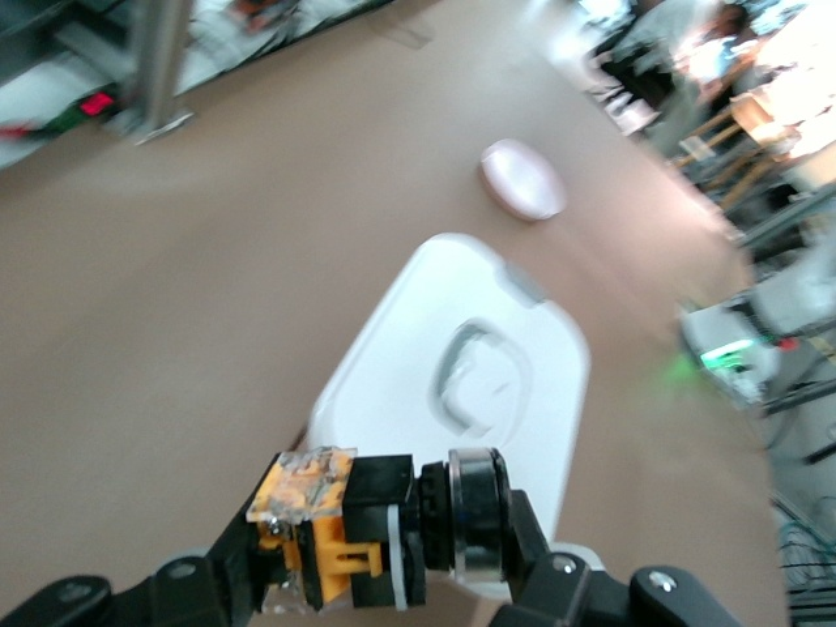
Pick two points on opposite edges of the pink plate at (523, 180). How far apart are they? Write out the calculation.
True size ~ 19.1 cm
Edge pixels: (494, 142), (549, 219)
Size in pixels = sqrt((549 - 494)**2 + (219 - 142)**2) = 95 px
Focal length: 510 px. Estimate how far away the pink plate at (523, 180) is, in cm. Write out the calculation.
Depth = focal length * true size / size in pixels = 510 * 19.1 / 95 = 102.5 cm
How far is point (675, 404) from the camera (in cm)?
94.4
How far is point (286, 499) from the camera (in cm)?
13.1
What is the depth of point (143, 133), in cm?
60.3
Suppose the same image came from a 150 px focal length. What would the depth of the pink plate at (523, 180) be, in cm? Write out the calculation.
Depth = focal length * true size / size in pixels = 150 * 19.1 / 95 = 30.2 cm
